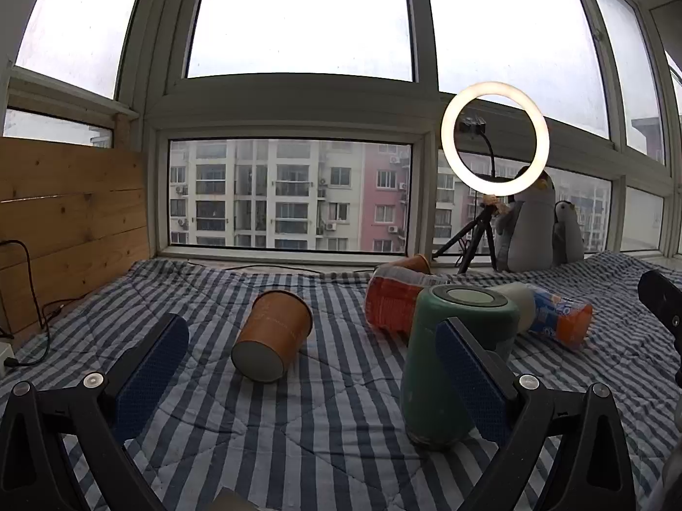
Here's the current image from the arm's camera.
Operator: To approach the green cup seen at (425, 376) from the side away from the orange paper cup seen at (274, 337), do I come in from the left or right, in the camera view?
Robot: right
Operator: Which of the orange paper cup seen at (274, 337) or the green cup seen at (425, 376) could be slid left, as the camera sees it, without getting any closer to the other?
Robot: the orange paper cup
